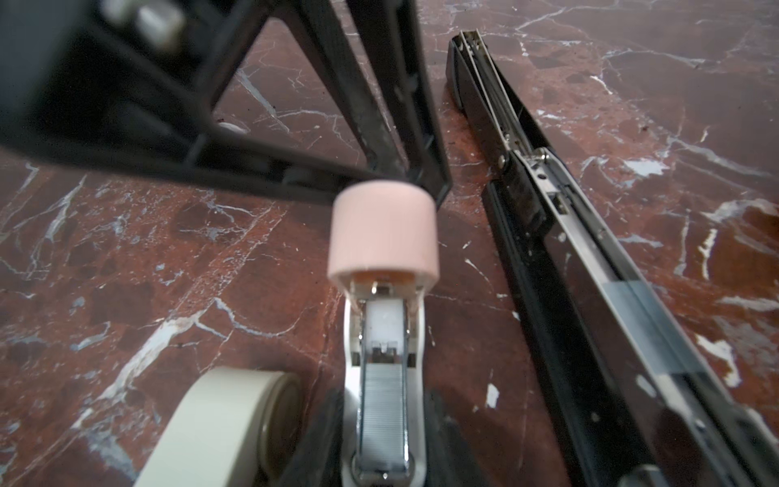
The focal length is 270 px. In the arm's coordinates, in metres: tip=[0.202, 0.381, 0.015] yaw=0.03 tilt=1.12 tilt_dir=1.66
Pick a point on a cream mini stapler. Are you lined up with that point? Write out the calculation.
Cream mini stapler: pixel (224, 422)
Where the gripper would land if lowered straight down: (376, 402)
Gap right in the image ≈ -0.038 m
Gap up in the image ≈ -0.008 m
Image right, in the arm's axes = (cos(yaw), sin(yaw)) = (cos(0.03), sin(0.03)) = (1.000, 0.030)
Image up, in the arm's axes = (-sin(yaw), cos(yaw)) = (-0.030, 1.000)
Move = gap right * image right + gap up * image up = -0.038 * (1.000, 0.030) + (-0.008) * (-0.030, 1.000) = (-0.038, -0.009) m
Target = tip + move = (0.202, 0.381) + (-0.038, -0.009) = (0.164, 0.372) m
Length of the move = sqrt((-0.038)^2 + (-0.009)^2) = 0.039 m
Lined up (within 0.02 m)? 0.039 >= 0.02, so no
